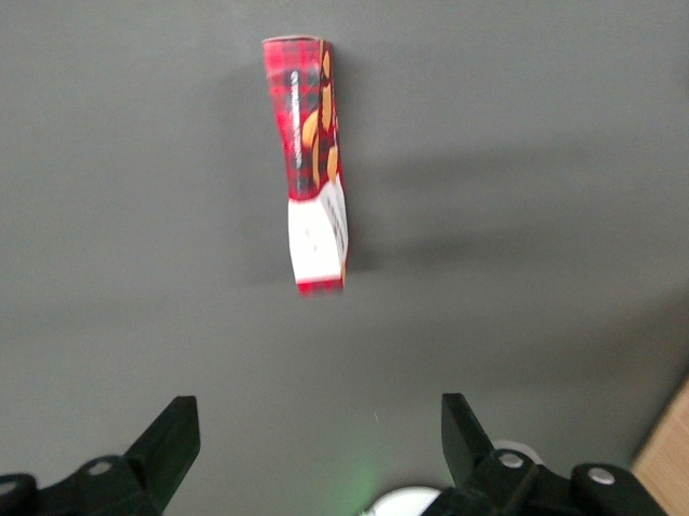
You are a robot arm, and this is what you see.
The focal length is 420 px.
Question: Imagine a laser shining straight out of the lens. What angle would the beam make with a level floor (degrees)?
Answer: 67 deg

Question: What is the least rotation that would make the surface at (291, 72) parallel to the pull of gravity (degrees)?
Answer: 87 deg

